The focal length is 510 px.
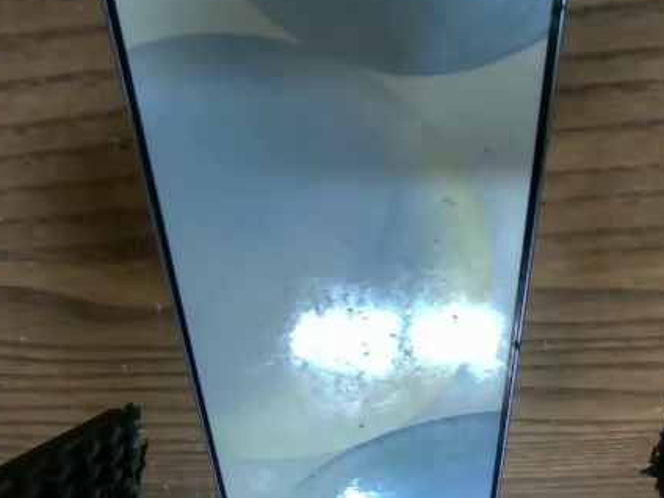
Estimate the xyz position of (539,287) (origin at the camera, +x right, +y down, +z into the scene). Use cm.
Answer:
(4.8, 0.9, 11.4)

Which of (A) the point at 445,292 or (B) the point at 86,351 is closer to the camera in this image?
(A) the point at 445,292

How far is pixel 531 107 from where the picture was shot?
0.088 meters

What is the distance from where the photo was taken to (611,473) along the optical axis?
0.457ft

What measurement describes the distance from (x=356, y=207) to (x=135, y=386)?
0.077m

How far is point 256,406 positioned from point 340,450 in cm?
2.5

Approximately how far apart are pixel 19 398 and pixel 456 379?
11.0 centimetres

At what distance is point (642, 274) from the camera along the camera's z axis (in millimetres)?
111

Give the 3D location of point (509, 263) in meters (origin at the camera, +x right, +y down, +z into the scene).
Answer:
(0.037, 0.003, 0.101)

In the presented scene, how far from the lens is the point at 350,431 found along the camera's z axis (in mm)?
124

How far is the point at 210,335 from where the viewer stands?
114mm

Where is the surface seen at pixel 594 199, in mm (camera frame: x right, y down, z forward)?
(56, -11, 104)

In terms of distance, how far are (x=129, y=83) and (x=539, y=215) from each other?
0.273ft

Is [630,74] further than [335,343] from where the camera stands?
No

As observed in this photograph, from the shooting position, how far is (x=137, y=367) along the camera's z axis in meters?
0.130

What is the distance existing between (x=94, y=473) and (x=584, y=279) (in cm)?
10.4

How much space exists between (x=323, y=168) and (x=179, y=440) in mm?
90

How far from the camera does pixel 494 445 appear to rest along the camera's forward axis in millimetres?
124

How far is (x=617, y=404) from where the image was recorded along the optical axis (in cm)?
12.8

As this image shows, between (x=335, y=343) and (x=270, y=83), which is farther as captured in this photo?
(x=335, y=343)

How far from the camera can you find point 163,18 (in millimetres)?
87
